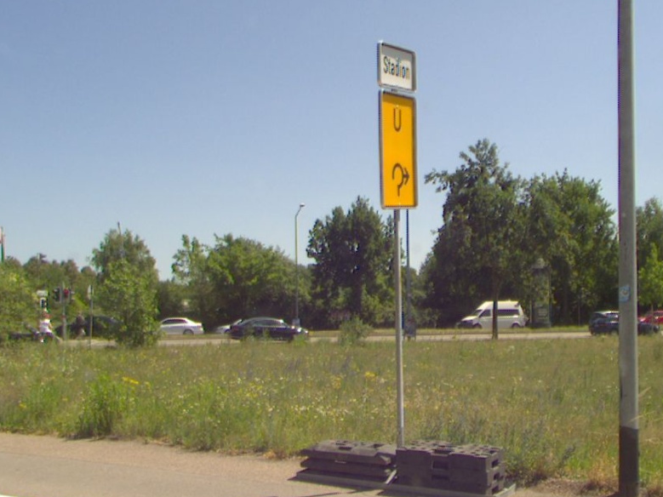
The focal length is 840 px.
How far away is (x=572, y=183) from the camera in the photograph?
73453 millimetres

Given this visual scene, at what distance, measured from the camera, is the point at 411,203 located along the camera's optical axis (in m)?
7.22

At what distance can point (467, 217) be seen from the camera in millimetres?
45627

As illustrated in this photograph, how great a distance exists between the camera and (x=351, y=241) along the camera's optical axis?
68774 mm

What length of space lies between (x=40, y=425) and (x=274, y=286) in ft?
198

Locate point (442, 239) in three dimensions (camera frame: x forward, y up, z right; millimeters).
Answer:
(44877, 445, 5919)

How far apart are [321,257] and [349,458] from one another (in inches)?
2533

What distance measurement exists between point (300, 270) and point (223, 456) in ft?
221

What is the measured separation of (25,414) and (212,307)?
64221mm

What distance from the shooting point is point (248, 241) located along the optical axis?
73665 mm

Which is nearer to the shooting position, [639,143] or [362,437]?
[639,143]

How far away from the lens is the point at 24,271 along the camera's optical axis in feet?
93.4

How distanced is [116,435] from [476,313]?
71.9 meters

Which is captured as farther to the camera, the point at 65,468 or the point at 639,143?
the point at 65,468

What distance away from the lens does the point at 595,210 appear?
7398 centimetres

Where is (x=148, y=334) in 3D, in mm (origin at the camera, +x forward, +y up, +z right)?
(33377, -3309, -7294)

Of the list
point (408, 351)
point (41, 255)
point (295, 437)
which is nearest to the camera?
point (295, 437)

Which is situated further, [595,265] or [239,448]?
[595,265]

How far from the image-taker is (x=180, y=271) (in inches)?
2774

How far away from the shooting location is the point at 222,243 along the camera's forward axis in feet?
227

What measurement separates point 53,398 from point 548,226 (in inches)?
1536

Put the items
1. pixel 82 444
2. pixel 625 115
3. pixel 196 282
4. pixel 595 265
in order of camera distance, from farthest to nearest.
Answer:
pixel 595 265 → pixel 196 282 → pixel 82 444 → pixel 625 115

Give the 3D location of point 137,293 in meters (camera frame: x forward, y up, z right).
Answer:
(32.62, -1.68, -7.53)
